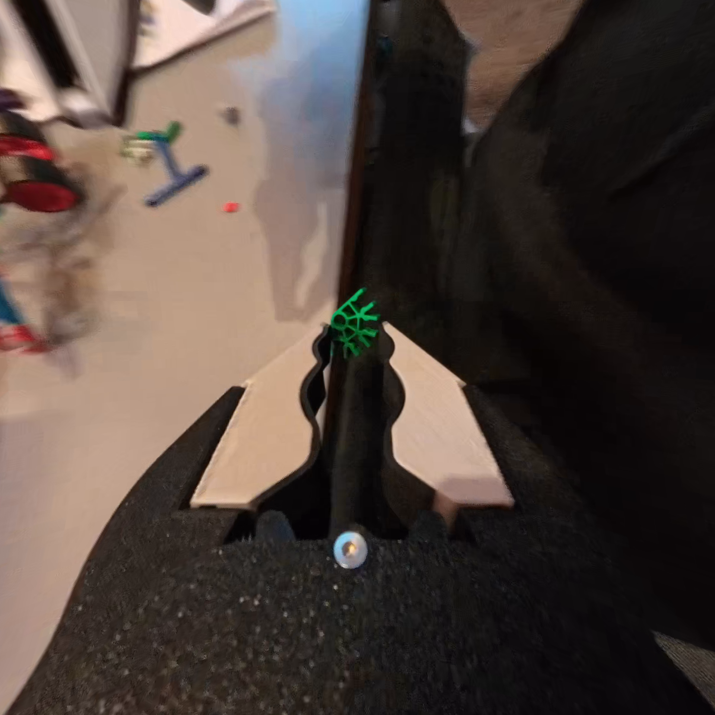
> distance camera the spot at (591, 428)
It's about 6.3 inches away.
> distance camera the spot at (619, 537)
It's about 7.6 inches away.
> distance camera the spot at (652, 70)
It's about 4.2 inches away.
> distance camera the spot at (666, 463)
It's about 5.2 inches away.
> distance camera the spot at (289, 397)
It's about 3.5 inches away.
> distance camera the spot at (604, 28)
It's about 5.0 inches away.
